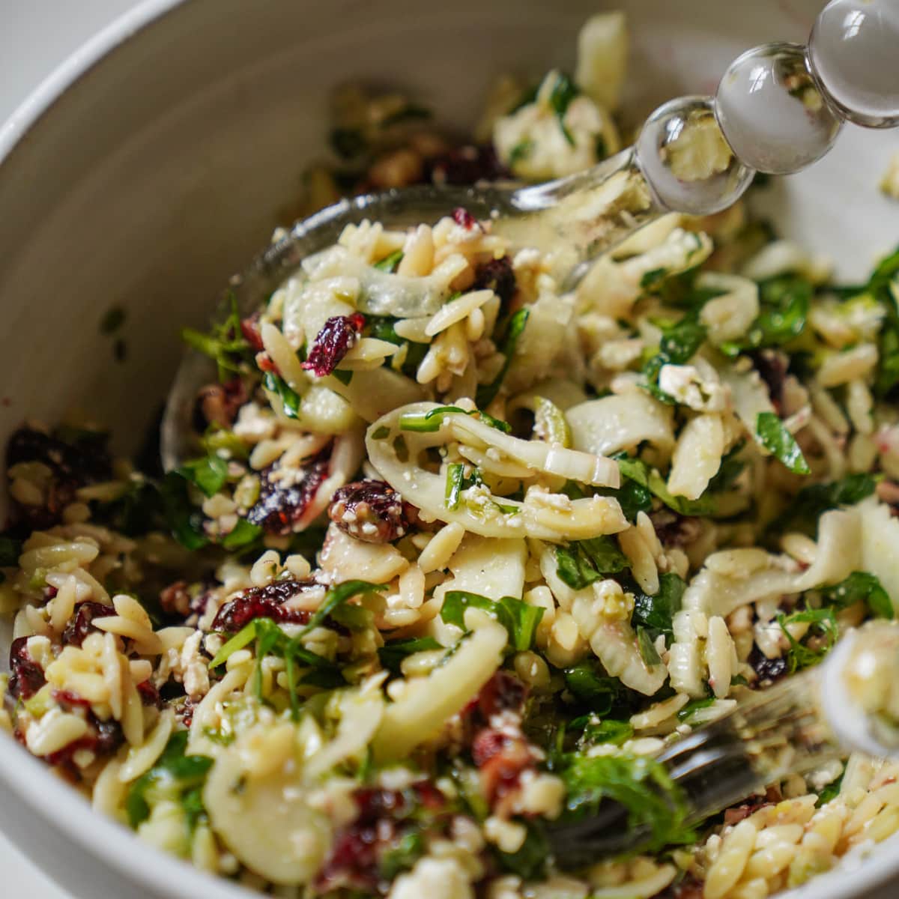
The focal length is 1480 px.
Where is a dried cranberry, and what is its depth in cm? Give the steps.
Pixel: (262, 606)
Edge pixels: (212, 620), (316, 588)
Span in pixels = sqrt((316 - 212)^2 + (620 - 588)^2) = 109 px
Physical span: about 1.6 cm
Distance = focal length * physical span / span in pixels = 1480 * 1.6 / 109 = 21.7 cm
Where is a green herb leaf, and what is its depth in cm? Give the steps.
Pixel: (630, 792)
Edge pixels: (565, 766), (693, 834)
Span in pixels = sqrt((693 - 565)^2 + (834 - 766)^2) = 145 px
Physical span: about 2.0 cm
Distance = focal length * physical span / span in pixels = 1480 * 2.0 / 145 = 20.4 cm
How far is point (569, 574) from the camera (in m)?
0.222
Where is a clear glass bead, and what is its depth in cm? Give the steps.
Pixel: (775, 109)
Edge pixels: (748, 51), (801, 168)
Span in pixels = sqrt((801 - 748)^2 + (168 - 51)^2) = 128 px
Physical span: about 2.0 cm
Distance = focal length * physical span / span in pixels = 1480 * 2.0 / 128 = 23.1 cm
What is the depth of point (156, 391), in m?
0.284
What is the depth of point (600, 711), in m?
0.225
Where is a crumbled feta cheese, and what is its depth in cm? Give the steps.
Pixel: (692, 388)
Edge pixels: (659, 372), (727, 404)
Span in pixels = sqrt((727 - 659)^2 + (404 - 372)^2) = 75 px
Physical span: about 1.2 cm
Distance = focal length * physical span / span in pixels = 1480 * 1.2 / 75 = 23.7 cm
